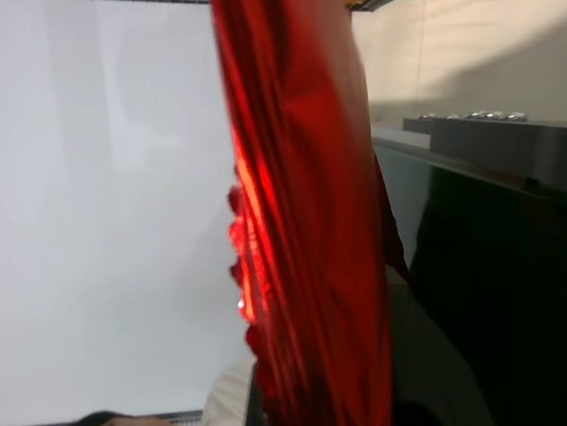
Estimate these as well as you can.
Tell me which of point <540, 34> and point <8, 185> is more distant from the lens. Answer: point <8, 185>
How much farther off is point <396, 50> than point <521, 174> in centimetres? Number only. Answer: 30.5
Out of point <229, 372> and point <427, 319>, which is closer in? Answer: point <427, 319>
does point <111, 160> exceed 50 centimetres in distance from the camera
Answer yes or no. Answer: Yes
